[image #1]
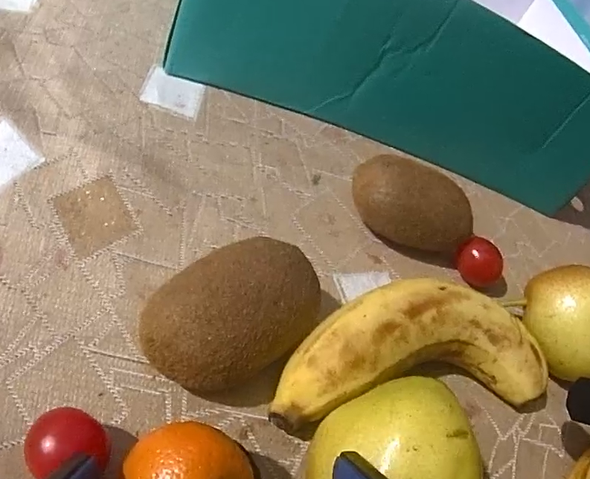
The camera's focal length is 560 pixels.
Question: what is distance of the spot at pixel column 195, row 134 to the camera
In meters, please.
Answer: Roughly 0.286 m.

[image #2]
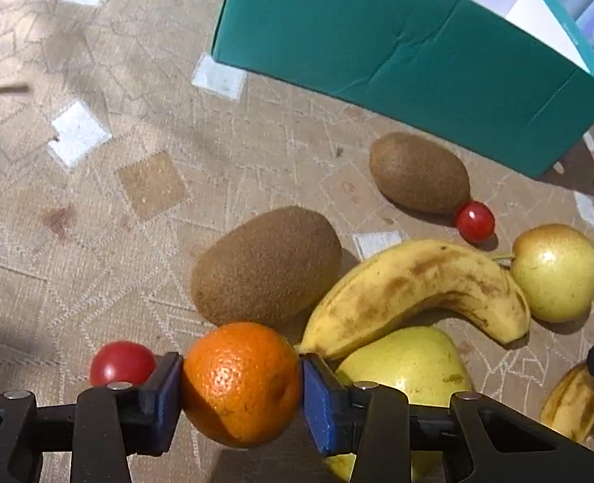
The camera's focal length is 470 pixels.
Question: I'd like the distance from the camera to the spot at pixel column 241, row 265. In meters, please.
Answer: Roughly 0.193 m.

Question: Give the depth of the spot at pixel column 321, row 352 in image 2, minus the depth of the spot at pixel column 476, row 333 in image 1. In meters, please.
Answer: -0.034 m.

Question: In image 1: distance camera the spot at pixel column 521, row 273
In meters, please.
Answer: Roughly 0.328 m.

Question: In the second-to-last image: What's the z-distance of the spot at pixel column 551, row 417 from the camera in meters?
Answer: Roughly 0.266 m.

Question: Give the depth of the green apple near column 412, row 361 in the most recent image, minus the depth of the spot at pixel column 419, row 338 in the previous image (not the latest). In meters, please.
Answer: -0.044 m.

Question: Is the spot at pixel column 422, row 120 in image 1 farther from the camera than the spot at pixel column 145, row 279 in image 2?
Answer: Yes.

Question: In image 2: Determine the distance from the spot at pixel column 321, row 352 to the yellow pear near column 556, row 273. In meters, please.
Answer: Roughly 0.158 m.

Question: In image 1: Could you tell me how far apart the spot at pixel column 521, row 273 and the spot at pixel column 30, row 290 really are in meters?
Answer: Roughly 0.276 m.

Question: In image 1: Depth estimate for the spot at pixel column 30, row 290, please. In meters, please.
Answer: Roughly 0.201 m.

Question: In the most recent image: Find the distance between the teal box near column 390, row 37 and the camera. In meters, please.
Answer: Roughly 0.274 m.

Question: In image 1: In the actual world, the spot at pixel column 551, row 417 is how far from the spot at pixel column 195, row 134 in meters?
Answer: Roughly 0.240 m.

